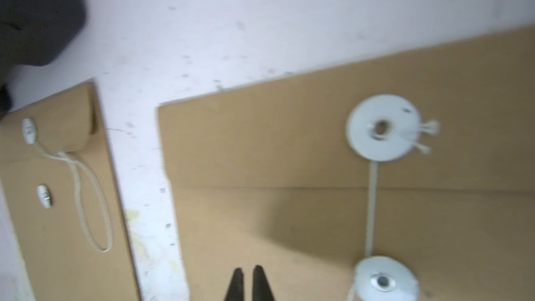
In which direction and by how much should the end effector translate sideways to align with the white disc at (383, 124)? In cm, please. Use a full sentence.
Centering the tool tip on the white disc at (383, 124) calls for a sideways translation of 5.5 centimeters to the right.

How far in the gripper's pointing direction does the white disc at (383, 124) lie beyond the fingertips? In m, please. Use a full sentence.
Looking down the gripper's axis, the fingertips are behind the white disc at (383, 124) by 0.018 meters.

